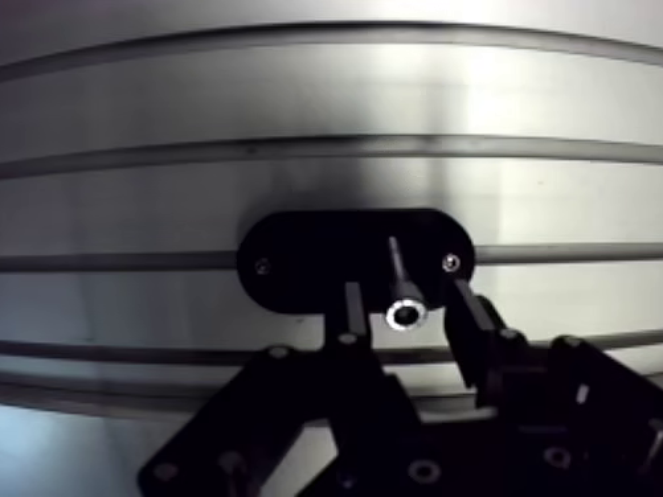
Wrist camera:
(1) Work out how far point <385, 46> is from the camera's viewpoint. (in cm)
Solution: 20.3 cm.
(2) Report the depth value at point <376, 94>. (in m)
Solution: 0.208 m.
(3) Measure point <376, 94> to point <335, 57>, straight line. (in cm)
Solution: 2.4 cm.
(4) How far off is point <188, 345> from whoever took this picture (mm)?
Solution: 239 mm.
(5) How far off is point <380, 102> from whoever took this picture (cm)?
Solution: 20.9 cm.
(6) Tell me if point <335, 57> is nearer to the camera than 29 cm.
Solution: Yes.
